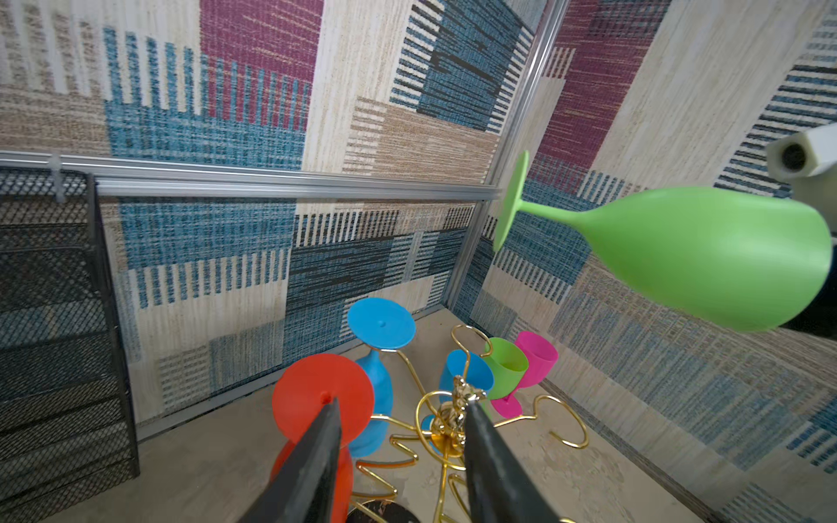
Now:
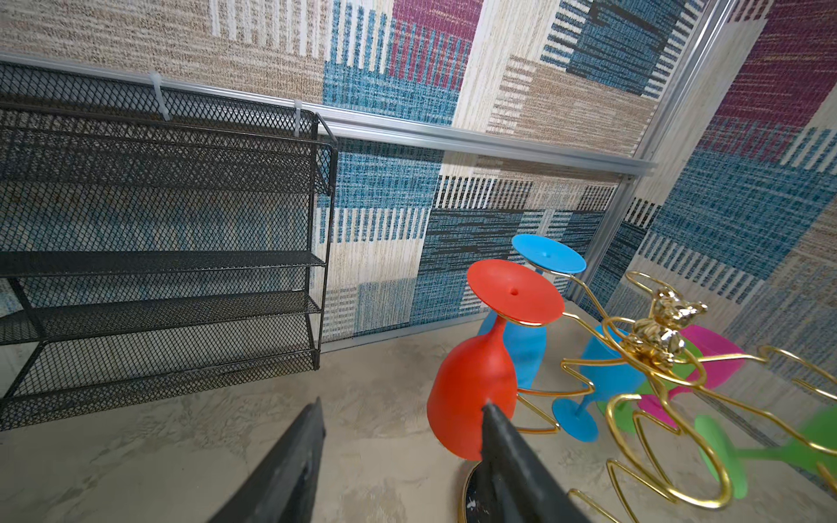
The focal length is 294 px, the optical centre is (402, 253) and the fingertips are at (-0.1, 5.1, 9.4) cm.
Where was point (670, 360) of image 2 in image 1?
[463, 442]
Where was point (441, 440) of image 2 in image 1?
out of view
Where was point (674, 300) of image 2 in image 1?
[466, 387]
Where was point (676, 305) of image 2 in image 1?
[466, 393]
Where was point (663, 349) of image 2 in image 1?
[459, 431]
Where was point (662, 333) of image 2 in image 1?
[458, 417]
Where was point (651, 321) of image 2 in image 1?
[450, 407]
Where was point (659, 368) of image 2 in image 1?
[455, 450]
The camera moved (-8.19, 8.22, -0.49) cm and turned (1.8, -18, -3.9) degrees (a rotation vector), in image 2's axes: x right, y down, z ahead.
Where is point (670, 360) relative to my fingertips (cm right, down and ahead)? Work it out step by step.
Match in image 1: (463, 442)
Lens distortion: small
With the camera's turn undone = (463, 442) rotated by (-1.8, 18, 3.9) degrees = (556, 487)
Shift in y = 487 - 360 = 127 px
Pixels from centre = 487 - 253 = 234 px
Depth = (focal length * move down - pixels from centre * move ahead) / shift = (294 * 8.22 - 234 * (-0.49)) / 127 = (2416.68 - (-114.66)) / 127 = 2531.34 / 127 = 19.9 cm
Right of the camera ~ 18.3 cm
Down from the camera ~ 6.9 cm
Offset = (right, down, depth) - fingertips = (18.3, 6.9, 19.9) - (-0.1, 5.1, 9.4) = (18.4, 1.8, 10.5) cm
Between the fingers? no
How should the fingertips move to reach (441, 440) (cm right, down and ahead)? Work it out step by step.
Match in image 1: out of view, so can't triangulate
Estimated depth ~ 29.0 cm
Right of the camera ~ 4.0 cm
Down from the camera ~ 17.4 cm
Offset = (right, down, depth) - fingertips = (4.0, 17.4, 29.0) - (-0.1, 5.1, 9.4) = (4.1, 12.3, 19.6) cm
Between the fingers? no
